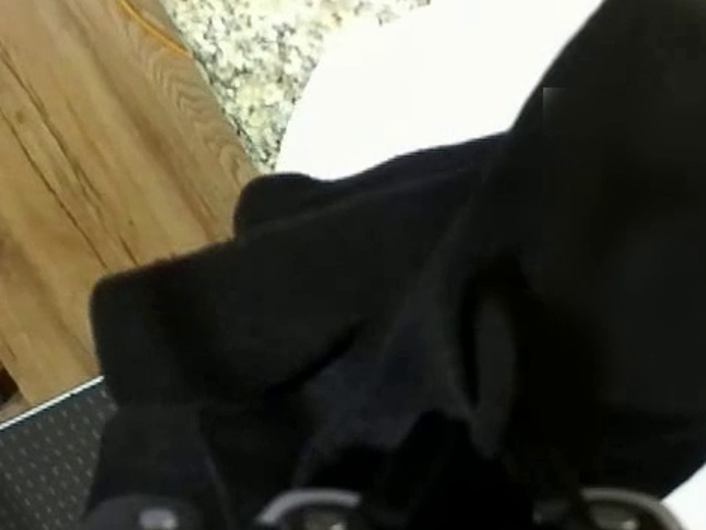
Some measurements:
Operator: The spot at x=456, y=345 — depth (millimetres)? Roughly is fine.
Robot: 147
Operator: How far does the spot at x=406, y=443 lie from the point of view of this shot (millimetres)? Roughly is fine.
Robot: 149
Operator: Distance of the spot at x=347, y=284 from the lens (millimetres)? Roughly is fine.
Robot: 164
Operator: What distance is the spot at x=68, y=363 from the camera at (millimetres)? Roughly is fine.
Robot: 1693
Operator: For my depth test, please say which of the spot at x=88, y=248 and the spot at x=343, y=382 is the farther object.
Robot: spot at x=88, y=248
